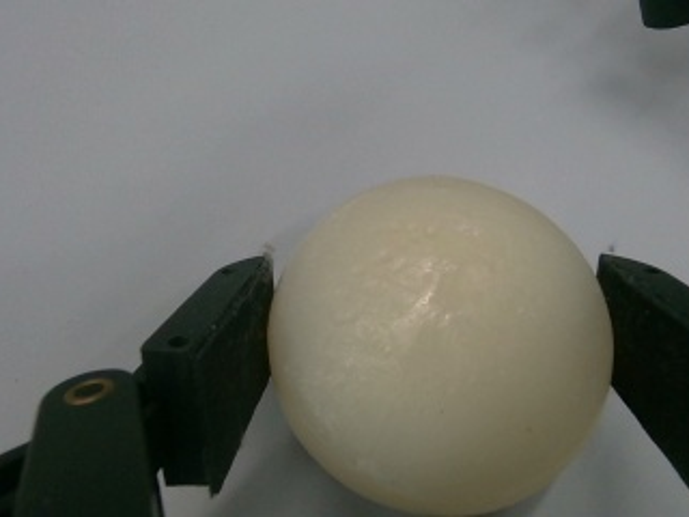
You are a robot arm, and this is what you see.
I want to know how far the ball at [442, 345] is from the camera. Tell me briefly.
It's 69 mm away.
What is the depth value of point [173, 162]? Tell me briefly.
Looks like 147 mm.
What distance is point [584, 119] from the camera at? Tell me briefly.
150 mm or so.
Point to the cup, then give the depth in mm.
I don't see any cup in this image.
